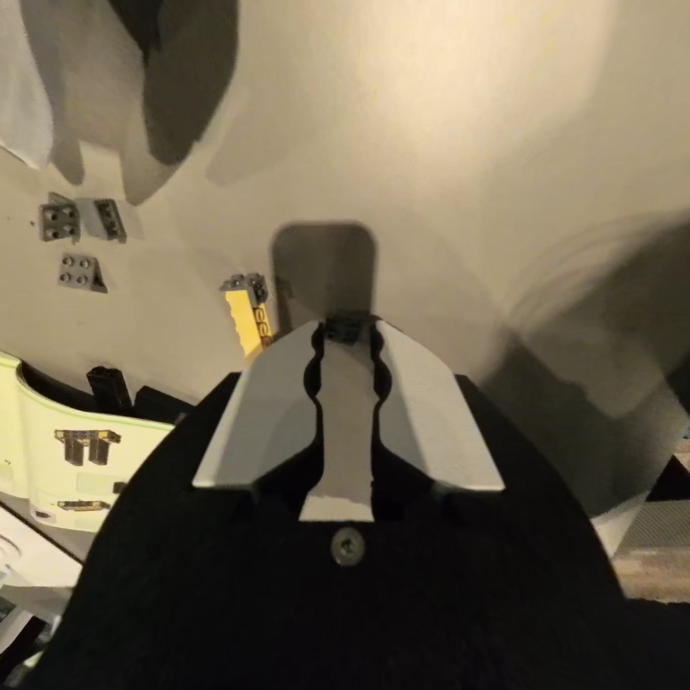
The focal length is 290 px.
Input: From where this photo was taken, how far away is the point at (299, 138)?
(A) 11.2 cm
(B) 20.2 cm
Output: (A)
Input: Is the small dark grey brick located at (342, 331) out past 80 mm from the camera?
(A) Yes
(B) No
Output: (A)
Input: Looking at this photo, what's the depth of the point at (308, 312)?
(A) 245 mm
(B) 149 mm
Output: (B)
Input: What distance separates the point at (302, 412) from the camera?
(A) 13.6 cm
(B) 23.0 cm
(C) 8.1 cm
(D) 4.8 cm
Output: (C)
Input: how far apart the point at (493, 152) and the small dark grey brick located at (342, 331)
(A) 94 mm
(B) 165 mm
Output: (A)
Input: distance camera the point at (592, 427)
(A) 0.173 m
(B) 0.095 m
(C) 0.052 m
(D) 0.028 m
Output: (A)
